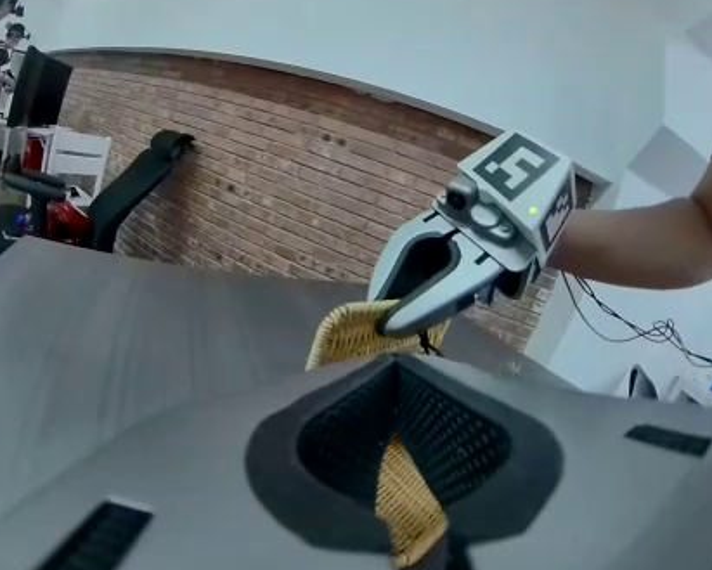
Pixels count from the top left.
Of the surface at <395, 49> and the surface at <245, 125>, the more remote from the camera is the surface at <245, 125>.
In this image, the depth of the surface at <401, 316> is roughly 19.6 centimeters.
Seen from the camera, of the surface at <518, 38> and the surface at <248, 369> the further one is the surface at <518, 38>.
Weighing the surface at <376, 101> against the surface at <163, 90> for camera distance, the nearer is the surface at <376, 101>.
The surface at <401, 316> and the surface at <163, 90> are 184.1 centimeters apart.
